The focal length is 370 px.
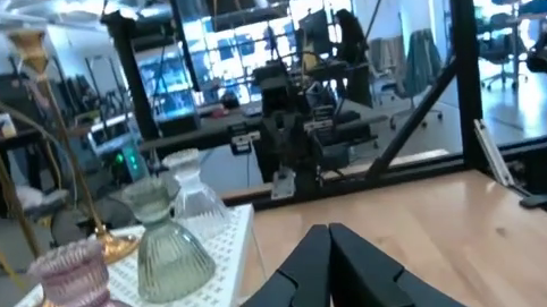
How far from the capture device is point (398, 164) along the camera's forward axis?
0.83m

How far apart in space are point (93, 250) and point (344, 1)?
4444 millimetres

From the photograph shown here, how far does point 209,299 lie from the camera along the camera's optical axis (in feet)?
0.94

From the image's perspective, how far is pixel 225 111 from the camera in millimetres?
1406

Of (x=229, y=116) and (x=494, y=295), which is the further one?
(x=229, y=116)

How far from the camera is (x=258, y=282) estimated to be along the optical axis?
535 millimetres

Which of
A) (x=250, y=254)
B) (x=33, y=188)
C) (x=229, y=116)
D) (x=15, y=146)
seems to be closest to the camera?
(x=250, y=254)

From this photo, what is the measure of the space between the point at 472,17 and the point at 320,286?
2.546ft

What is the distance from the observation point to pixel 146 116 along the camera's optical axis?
1.18 meters

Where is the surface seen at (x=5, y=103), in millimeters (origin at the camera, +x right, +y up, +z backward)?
(-2783, 514, -3940)

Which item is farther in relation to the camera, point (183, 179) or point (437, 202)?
point (437, 202)

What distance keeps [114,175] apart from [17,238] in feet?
4.21

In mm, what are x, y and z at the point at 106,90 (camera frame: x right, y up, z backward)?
(-2267, 857, -5125)

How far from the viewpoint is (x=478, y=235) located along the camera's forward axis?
20.64 inches

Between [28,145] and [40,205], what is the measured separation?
0.65 meters

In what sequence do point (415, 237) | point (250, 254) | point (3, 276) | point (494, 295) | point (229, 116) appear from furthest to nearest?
1. point (3, 276)
2. point (229, 116)
3. point (250, 254)
4. point (415, 237)
5. point (494, 295)

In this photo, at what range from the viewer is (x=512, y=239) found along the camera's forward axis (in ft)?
1.62

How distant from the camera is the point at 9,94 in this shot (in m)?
4.00

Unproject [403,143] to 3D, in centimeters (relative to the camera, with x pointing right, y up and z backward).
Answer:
(27.1, 2.1, -75.5)

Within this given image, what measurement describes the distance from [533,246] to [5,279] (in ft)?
11.18

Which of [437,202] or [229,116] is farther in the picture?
[229,116]

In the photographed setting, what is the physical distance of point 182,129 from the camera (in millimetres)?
1166

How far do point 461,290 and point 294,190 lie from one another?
0.44m
